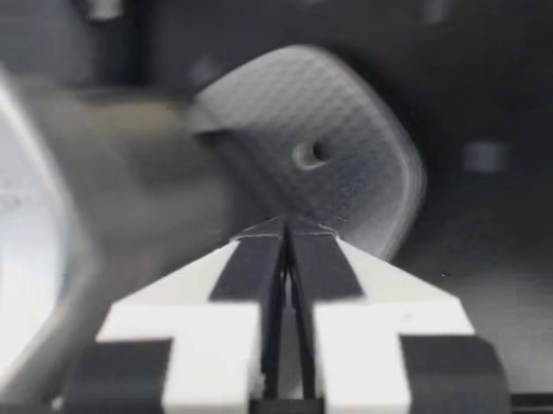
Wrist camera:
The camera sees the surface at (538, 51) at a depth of 220 mm.
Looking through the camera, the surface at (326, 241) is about 97 mm away.
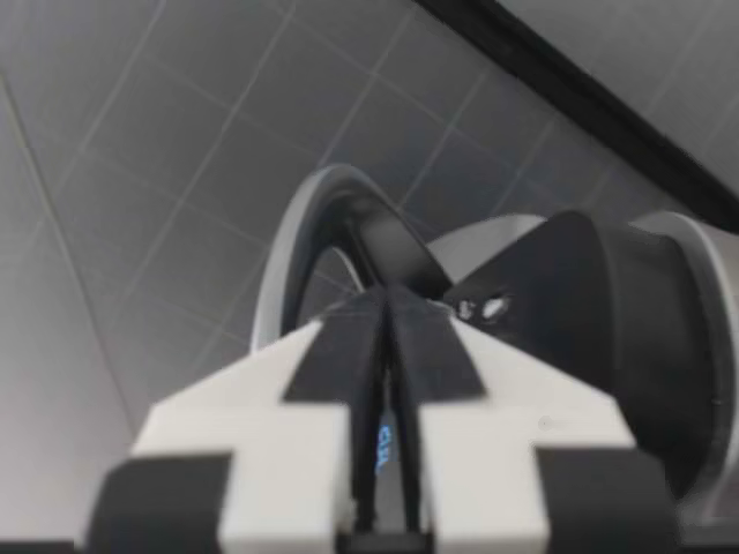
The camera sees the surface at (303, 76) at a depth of 339 mm.
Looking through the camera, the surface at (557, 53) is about 349 mm away.
